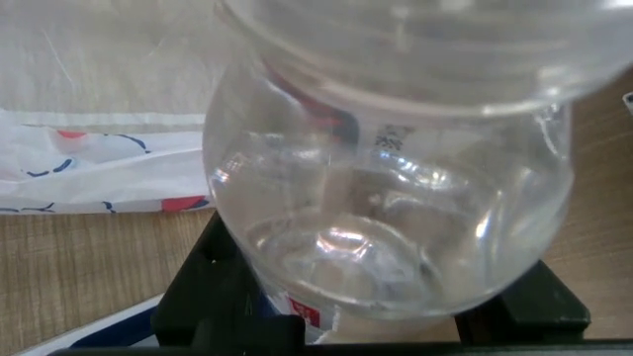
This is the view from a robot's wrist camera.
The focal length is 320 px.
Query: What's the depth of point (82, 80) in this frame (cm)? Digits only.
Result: 22.1
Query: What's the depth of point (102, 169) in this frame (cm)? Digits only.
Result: 14.8
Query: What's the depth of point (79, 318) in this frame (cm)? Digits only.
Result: 17.1
